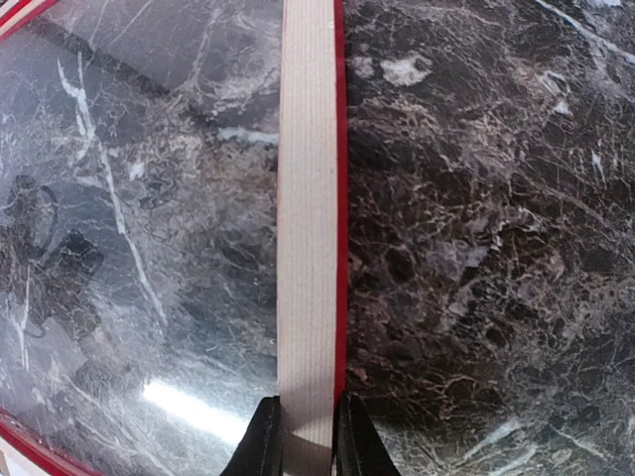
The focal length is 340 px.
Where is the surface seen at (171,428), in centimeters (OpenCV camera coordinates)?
(-5.9, 8.2, 12.2)

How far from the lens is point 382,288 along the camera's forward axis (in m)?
0.103

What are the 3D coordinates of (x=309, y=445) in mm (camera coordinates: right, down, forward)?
(0, 57, 83)

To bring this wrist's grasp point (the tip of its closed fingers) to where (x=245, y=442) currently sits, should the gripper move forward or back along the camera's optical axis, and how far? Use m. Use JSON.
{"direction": "back", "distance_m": 0.025}

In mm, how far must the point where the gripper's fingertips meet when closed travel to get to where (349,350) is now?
23

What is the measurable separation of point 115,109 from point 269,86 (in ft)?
0.251

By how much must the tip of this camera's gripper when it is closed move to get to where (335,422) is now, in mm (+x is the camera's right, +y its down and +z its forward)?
(7, -1, -10)

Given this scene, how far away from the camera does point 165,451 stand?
0.405 ft

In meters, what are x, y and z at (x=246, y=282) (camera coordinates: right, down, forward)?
(-0.021, 0.015, 0.113)

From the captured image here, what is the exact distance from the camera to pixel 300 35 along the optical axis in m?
0.088

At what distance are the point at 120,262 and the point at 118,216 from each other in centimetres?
1.9

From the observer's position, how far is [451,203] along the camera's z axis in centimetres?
9.8

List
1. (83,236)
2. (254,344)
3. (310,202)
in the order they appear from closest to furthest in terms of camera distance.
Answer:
(310,202), (254,344), (83,236)

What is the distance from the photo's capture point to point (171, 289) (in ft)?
0.397

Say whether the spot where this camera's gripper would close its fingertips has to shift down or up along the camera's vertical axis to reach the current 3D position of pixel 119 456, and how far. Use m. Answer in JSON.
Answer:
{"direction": "down", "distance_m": 0.060}

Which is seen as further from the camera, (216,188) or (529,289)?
(216,188)

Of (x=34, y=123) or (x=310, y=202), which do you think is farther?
(x=34, y=123)

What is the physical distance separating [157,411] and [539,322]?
0.495ft

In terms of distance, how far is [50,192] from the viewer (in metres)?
0.142

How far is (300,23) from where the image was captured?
0.288ft

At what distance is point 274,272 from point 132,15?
0.149 m

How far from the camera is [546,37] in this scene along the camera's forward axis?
87 mm

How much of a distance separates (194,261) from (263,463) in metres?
0.076

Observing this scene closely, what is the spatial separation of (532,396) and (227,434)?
11.3 centimetres

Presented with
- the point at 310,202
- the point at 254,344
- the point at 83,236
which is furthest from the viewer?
the point at 83,236

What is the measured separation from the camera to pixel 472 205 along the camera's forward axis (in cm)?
9.6

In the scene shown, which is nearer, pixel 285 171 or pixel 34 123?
pixel 285 171
